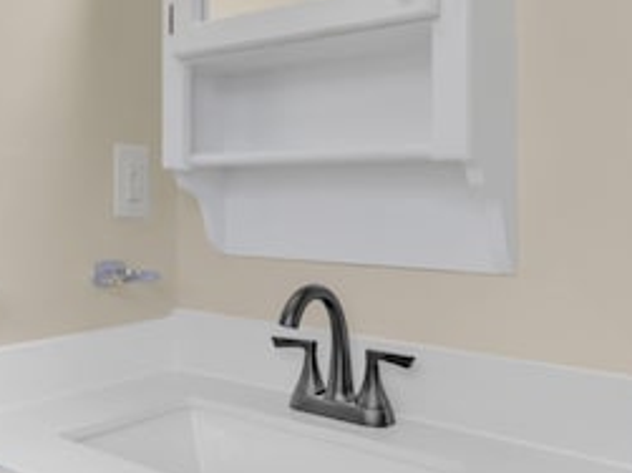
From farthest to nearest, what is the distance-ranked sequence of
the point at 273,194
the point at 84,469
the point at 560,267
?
1. the point at 273,194
2. the point at 560,267
3. the point at 84,469

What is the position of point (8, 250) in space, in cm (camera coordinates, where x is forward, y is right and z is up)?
(107, -47, -2)

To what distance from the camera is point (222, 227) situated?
128 centimetres

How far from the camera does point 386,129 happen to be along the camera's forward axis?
107cm

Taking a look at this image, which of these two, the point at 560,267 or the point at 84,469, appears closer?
the point at 84,469

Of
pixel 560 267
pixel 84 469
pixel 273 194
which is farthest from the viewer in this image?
pixel 273 194

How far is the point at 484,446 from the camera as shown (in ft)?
3.39

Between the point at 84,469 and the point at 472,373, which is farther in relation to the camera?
the point at 472,373

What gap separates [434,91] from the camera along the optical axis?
91 cm

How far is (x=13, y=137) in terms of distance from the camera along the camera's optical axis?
1.06 meters

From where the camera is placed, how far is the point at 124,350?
4.16 ft

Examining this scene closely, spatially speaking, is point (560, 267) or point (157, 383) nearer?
point (560, 267)

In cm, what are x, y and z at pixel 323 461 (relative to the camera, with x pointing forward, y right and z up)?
(105, 0, -31)

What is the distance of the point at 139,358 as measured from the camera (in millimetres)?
1295

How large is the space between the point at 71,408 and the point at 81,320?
0.15 metres

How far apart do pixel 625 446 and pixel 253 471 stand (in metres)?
0.50

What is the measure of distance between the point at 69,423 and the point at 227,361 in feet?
1.11

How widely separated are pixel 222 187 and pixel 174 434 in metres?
0.41

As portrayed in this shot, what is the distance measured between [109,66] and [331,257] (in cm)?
50

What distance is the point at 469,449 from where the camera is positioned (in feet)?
3.35

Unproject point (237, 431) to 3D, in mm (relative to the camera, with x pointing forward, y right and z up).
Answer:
(1143, -127, -295)

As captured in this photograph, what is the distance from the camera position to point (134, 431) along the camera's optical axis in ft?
3.61

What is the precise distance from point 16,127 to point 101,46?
22cm
